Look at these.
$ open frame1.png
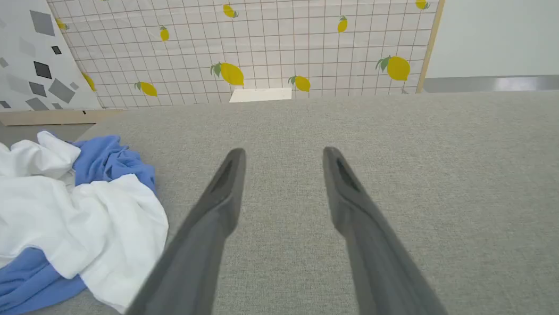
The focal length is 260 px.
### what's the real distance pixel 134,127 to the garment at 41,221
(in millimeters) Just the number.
224

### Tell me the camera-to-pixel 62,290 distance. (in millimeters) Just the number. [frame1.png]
212

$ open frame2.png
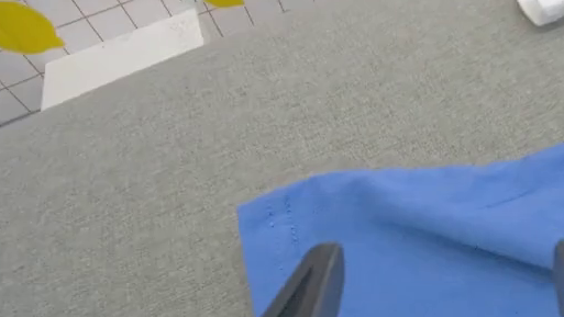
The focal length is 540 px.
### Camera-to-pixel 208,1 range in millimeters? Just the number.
841

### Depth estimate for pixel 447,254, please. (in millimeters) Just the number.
172

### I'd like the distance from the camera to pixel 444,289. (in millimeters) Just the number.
164

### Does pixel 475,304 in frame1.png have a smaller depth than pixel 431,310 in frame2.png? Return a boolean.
False

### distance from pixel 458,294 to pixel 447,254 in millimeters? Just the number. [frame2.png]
16

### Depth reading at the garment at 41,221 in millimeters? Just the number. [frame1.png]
219

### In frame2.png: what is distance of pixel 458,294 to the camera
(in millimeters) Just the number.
161

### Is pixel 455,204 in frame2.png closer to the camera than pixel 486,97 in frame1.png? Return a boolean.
True

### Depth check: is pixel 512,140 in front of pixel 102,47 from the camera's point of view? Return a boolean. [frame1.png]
True

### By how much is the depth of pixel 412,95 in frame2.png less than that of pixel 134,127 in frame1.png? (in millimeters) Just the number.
175

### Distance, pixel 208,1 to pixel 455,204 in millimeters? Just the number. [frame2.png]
722

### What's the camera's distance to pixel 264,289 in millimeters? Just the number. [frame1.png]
209

